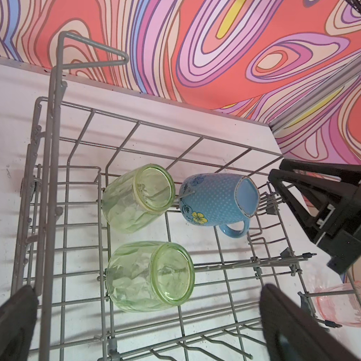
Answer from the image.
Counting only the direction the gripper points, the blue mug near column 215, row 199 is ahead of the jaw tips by 9 inches.
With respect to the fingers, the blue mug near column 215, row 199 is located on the right.
